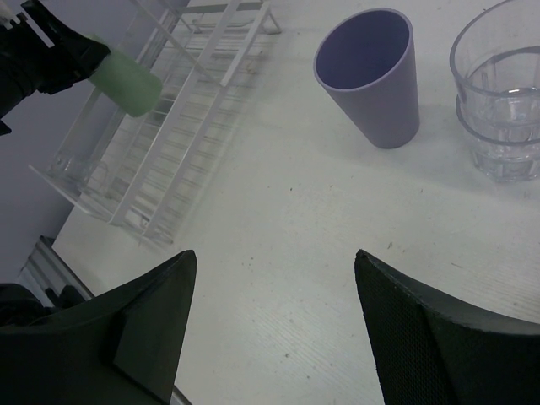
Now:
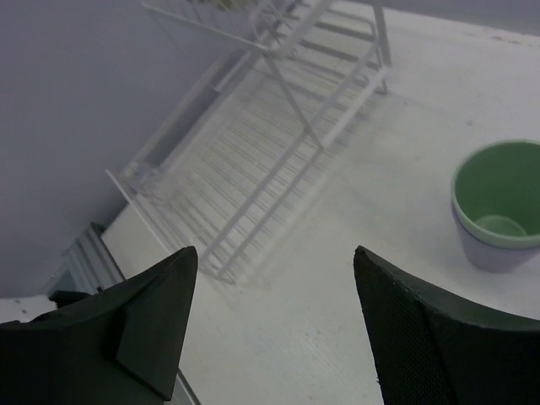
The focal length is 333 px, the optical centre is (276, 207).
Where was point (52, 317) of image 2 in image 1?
on the gripper
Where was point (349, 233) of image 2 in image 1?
[266, 160]
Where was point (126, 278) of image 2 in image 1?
[77, 274]
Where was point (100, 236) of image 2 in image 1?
[51, 247]
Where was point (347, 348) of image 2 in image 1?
[279, 263]
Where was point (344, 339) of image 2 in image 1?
[275, 256]
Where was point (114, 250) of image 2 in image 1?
[64, 253]
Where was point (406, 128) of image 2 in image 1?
[302, 53]
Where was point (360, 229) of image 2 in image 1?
[275, 152]
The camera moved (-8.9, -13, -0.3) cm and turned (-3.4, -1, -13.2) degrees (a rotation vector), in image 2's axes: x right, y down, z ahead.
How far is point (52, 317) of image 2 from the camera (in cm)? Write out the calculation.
Same point in image 1: it moves with the camera, so can't triangulate
Depth by eye ≈ 7.2 cm
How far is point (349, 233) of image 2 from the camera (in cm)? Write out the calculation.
Same point in image 1: (266, 160)
Lens distortion: small
With the camera's turn undone = (266, 160) rotated by (3.4, 1, 13.2) degrees = (285, 139)
Parallax in y = 139 - 233 = -94 px
Pixels from centre = 139 - 207 = -68 px
Depth = (focal length * move down - pixels from centre * move ahead) / parallax = (333 * (-13) - (-68) * (-0.3)) / (-94) = (-4329 - 20.4) / (-94) = -4349.4 / (-94) = 46.3 cm
